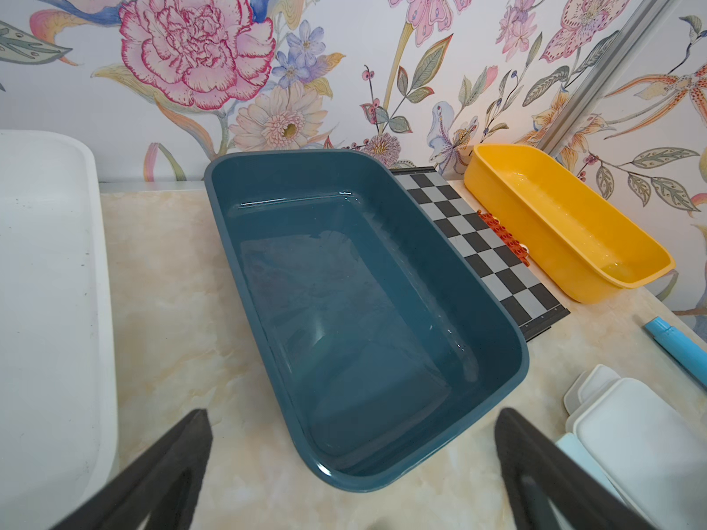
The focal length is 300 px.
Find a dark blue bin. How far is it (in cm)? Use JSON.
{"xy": [392, 346], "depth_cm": 32.8}
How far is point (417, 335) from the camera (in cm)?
34.6
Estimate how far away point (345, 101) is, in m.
0.451
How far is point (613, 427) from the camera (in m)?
0.324
